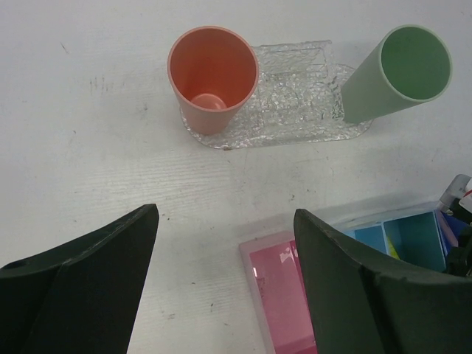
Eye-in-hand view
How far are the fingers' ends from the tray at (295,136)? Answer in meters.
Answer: 0.297 m
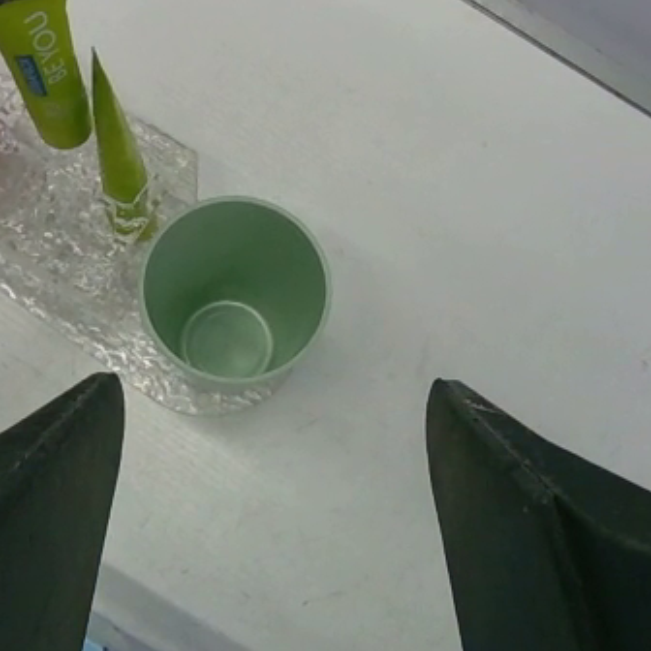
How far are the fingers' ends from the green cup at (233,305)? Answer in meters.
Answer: 0.323 m
